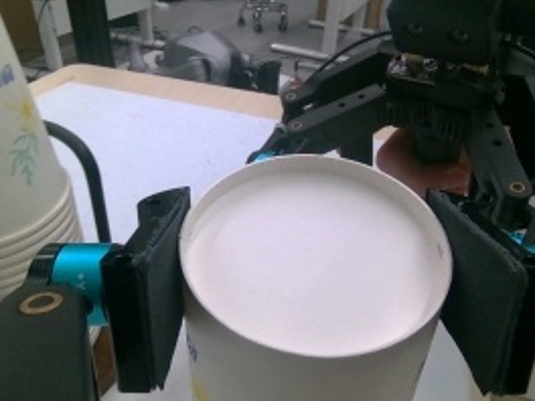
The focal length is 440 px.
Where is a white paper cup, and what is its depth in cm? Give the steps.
Position in the image: (317, 260)
Endpoints: (185, 307), (440, 307)
Size in pixels = 440 - 185 = 255 px
Real size ≈ 4.6 cm
Depth = focal length * real size / size in pixels = 440 * 4.6 / 255 = 7.9 cm
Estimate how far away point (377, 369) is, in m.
0.07
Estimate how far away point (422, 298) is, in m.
0.08
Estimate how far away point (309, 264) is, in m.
0.09
